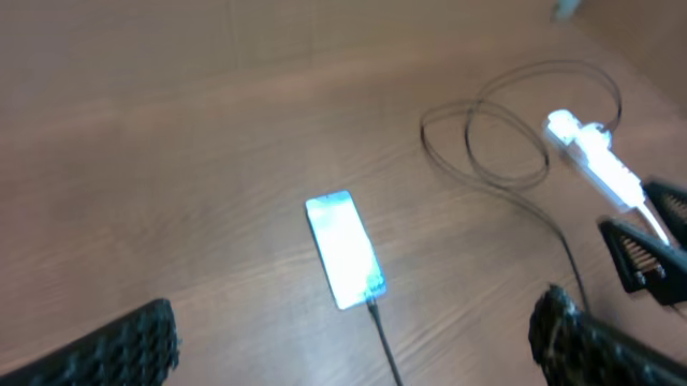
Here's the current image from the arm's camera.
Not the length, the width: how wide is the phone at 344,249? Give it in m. I'd estimate 0.075 m.
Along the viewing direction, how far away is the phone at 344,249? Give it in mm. Somewhere near 506 mm.
